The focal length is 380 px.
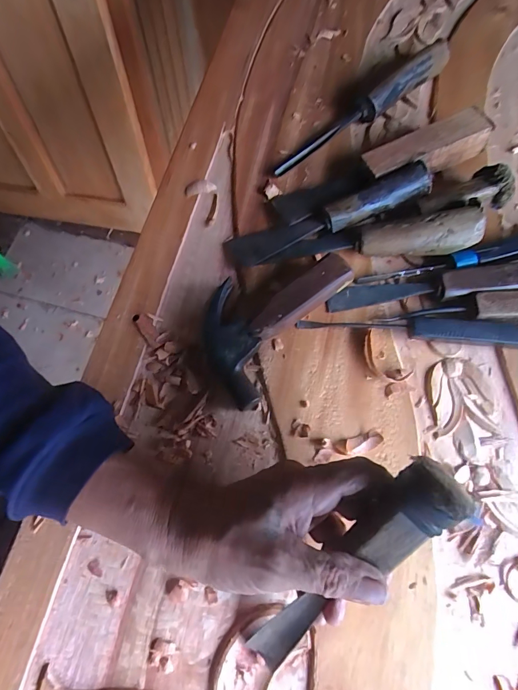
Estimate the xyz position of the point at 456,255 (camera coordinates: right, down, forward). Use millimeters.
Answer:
(179, -81, 346)

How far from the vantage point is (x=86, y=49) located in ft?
2.873

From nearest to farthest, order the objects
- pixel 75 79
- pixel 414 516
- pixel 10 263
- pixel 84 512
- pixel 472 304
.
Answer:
pixel 414 516, pixel 84 512, pixel 472 304, pixel 75 79, pixel 10 263

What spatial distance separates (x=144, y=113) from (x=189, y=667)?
1196mm

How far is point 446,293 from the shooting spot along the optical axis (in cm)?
33.5

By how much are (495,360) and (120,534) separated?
1.076ft

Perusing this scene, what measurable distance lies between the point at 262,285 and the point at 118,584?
0.893 ft

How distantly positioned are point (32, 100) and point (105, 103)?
0.210 meters

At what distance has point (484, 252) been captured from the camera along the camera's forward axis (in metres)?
0.341

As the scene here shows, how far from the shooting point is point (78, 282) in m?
1.349

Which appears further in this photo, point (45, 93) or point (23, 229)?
point (23, 229)

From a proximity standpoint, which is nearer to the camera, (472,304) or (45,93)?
(472,304)

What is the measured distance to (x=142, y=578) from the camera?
29.0 centimetres

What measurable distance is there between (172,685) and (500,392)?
33.9 centimetres

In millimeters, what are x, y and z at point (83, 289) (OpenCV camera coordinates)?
(-621, -197, 1348)

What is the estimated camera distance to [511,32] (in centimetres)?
45.1

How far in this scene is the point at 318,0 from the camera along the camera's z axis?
49.3 cm

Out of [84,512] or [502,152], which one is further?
[502,152]

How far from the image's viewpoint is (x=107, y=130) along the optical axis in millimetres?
1057

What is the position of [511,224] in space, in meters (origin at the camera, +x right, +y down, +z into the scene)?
(0.253, -0.121, 0.382)

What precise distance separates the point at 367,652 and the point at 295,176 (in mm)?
415

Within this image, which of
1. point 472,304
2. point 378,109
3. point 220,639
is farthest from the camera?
point 378,109

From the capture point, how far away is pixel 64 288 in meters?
1.339
